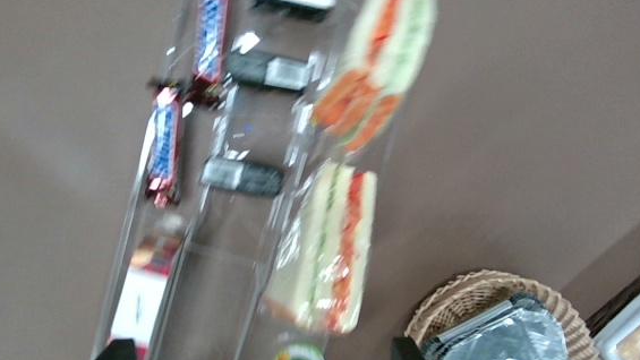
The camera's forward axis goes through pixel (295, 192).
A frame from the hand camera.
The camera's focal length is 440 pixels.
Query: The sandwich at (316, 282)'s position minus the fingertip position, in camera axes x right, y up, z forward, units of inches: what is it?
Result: (1.0, -0.5, 6.2)
